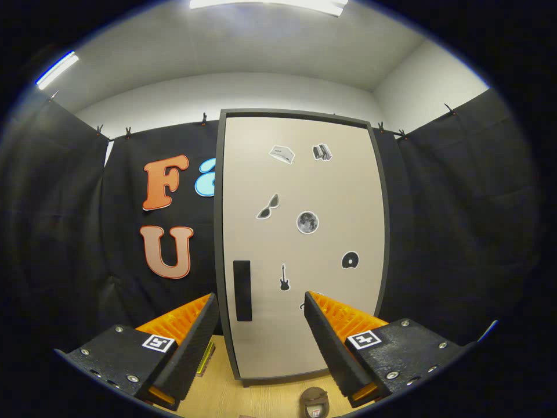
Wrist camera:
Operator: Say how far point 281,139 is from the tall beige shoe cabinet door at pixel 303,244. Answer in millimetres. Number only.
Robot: 249
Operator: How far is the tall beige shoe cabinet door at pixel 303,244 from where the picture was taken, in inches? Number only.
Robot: 13.9
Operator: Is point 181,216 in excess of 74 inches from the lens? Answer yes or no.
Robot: no
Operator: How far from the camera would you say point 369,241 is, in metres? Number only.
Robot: 0.377
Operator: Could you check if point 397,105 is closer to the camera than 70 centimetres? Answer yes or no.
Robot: no
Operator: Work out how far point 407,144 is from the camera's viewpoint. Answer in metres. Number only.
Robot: 1.026
